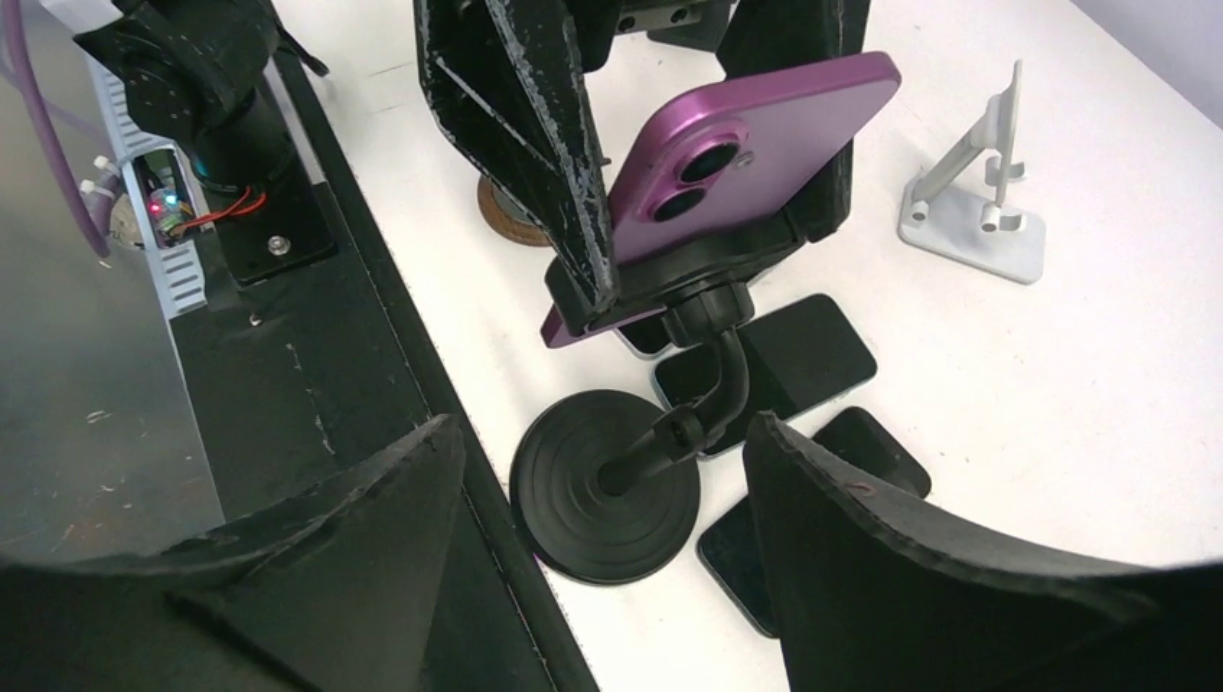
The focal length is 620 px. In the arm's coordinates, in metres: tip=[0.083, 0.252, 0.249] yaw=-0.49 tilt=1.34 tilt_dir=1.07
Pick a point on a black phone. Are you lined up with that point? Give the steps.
Black phone: pixel (808, 353)
Spot straight below the gripper: (591, 562)
Offset right in the picture ~ 0.146 m
Offset up in the picture ~ 0.137 m
Picture right, in the arm's axes = (cos(yaw), sin(yaw)) = (cos(-0.49), sin(-0.49)) = (0.882, -0.471)
Picture up, in the arm's axes = (-sin(yaw), cos(yaw)) = (0.471, 0.882)
Move = offset right * picture right + offset up * picture up = 0.146 * (0.882, -0.471) + 0.137 * (0.471, 0.882) = (0.193, 0.052) m
Goal = tip + move = (0.083, 0.252) + (0.193, 0.052) = (0.276, 0.304) m
Length of the move = sqrt(0.193**2 + 0.052**2) = 0.200 m
Lined up (within 0.02 m)? 0.200 >= 0.02, so no
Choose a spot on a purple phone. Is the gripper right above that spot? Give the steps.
Purple phone: pixel (744, 136)
Spot straight below the gripper: (591, 562)
Offset right in the picture ~ 0.029 m
Offset up in the picture ~ 0.054 m
Picture right, in the arm's axes = (cos(yaw), sin(yaw)) = (cos(-0.49), sin(-0.49)) = (0.882, -0.471)
Picture up, in the arm's axes = (-sin(yaw), cos(yaw)) = (0.471, 0.882)
Move = offset right * picture right + offset up * picture up = 0.029 * (0.882, -0.471) + 0.054 * (0.471, 0.882) = (0.051, 0.034) m
Goal = tip + move = (0.083, 0.252) + (0.051, 0.034) = (0.134, 0.286) m
Length of the move = sqrt(0.051**2 + 0.034**2) = 0.061 m
Lined up (within 0.02 m)? 0.061 >= 0.02, so no
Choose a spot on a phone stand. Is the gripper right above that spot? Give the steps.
Phone stand: pixel (956, 224)
Spot straight below the gripper: (591, 562)
Offset right in the picture ~ 0.278 m
Offset up in the picture ~ 0.250 m
Picture right, in the arm's axes = (cos(yaw), sin(yaw)) = (cos(-0.49), sin(-0.49)) = (0.882, -0.471)
Picture up, in the arm's axes = (-sin(yaw), cos(yaw)) = (0.471, 0.882)
Move = offset right * picture right + offset up * picture up = 0.278 * (0.882, -0.471) + 0.250 * (0.471, 0.882) = (0.363, 0.090) m
Goal = tip + move = (0.083, 0.252) + (0.363, 0.090) = (0.446, 0.342) m
Length of the move = sqrt(0.363**2 + 0.090**2) = 0.374 m
Lined up (within 0.02 m)? 0.374 >= 0.02, so no
